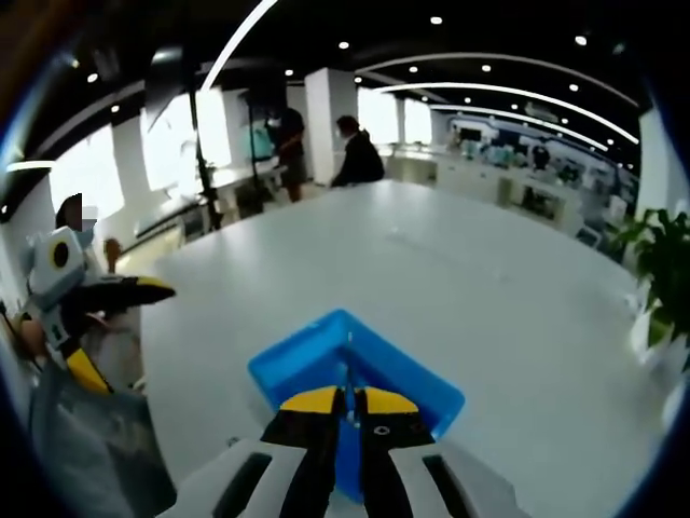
[request] Pick the farther one: pixel <496, 216> or pixel <267, 249>.
[reply] pixel <496, 216>
[request] ok so pixel <502, 316> and pixel <170, 212>, which one is further away from the camera in this shot
[reply] pixel <170, 212>
[request] Which is the more distant of pixel <290, 430> and pixel <456, 155>?
[reply] pixel <456, 155>
[request] Estimate the distance from the camera to pixel <265, 186>. Answer in cm. Roughly is fine. Spell it out.
[reply] two hundred eighteen centimetres
